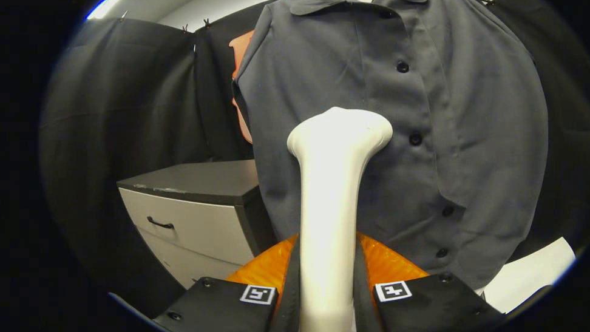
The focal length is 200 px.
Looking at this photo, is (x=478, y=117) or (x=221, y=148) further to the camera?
(x=221, y=148)

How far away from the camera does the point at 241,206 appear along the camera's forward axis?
27.4 cm

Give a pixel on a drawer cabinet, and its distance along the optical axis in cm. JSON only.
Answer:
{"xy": [199, 213], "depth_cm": 31.3}

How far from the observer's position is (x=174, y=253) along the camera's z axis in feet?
1.437

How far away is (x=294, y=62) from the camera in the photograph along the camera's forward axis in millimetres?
234

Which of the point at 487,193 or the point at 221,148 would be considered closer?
the point at 487,193

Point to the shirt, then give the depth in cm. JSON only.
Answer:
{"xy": [393, 110], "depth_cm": 19.7}

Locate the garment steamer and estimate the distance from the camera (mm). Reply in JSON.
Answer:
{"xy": [329, 201], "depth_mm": 122}

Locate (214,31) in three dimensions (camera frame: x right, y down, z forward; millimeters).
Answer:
(-581, -973, 930)

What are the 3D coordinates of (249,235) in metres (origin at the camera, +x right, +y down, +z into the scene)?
(-0.074, 0.123, 0.288)

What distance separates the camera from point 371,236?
0.223m

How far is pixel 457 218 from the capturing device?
17.9cm

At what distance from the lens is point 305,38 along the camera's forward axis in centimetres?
22.5

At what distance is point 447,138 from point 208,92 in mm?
1206

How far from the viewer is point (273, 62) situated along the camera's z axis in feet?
0.798

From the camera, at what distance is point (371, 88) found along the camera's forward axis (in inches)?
8.02

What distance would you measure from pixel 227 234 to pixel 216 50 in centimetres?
119.9

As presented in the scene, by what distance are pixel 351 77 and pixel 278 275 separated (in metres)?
0.238

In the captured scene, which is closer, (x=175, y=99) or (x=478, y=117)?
(x=478, y=117)

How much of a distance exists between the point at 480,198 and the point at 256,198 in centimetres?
31.7
